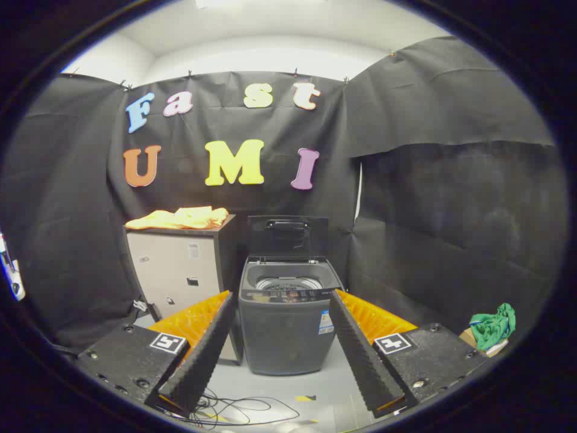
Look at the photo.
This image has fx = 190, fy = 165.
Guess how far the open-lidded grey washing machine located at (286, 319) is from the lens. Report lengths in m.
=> Roughly 0.592 m
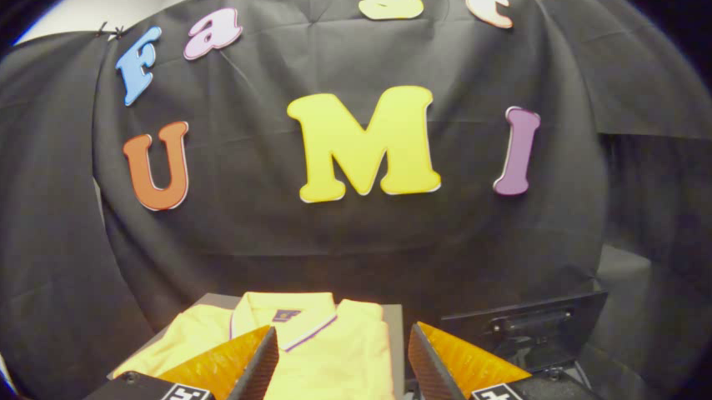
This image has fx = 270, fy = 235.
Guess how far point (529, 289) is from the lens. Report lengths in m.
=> Roughly 0.729 m
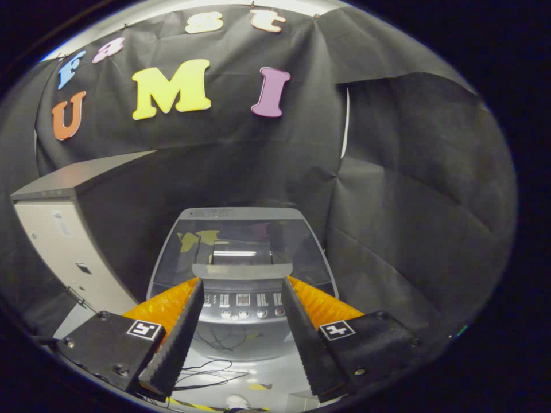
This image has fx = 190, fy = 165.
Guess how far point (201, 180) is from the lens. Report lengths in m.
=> Roughly 0.622 m
